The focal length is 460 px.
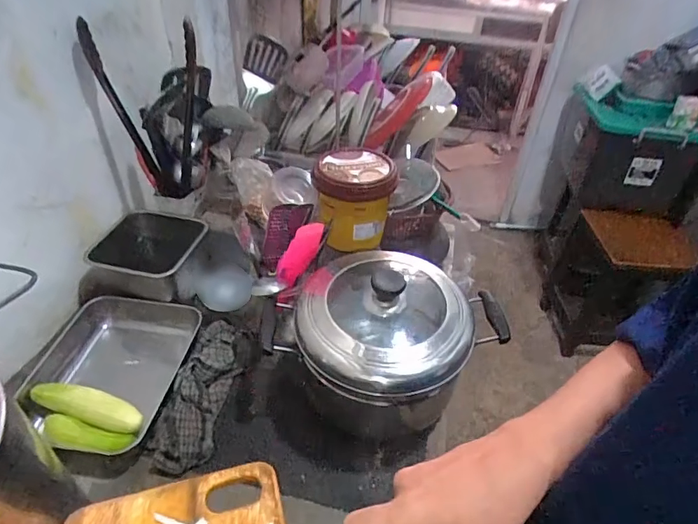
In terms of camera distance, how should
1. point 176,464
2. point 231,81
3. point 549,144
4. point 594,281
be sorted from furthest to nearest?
point 549,144 > point 594,281 > point 231,81 > point 176,464

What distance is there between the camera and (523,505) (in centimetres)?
29.6

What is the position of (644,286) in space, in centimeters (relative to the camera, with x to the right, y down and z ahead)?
(123.4, 10.3, 190.9)

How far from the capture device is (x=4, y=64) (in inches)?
24.00

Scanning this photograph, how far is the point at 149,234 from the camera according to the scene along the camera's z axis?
0.832 m

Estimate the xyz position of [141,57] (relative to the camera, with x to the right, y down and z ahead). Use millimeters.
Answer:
(-371, -367, 817)

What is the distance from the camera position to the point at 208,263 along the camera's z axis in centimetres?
82.6

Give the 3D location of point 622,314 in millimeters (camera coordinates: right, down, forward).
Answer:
(1133, 215, 1892)

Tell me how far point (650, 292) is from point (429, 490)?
198.0 cm

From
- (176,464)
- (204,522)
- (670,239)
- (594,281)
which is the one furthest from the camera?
(594,281)

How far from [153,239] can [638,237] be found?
5.455 feet

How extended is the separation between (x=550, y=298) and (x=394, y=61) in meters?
1.183

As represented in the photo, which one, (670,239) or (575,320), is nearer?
(670,239)

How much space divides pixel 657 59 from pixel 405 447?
1.765 m

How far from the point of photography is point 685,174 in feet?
5.226

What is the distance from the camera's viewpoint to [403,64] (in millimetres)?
1755

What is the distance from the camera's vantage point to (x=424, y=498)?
30.3 centimetres

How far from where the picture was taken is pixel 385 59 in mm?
1646

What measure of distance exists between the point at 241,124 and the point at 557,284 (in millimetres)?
1648

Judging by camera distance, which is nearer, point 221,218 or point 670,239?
point 221,218

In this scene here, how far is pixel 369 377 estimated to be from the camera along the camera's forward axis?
51.5 centimetres

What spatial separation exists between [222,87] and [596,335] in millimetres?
1732
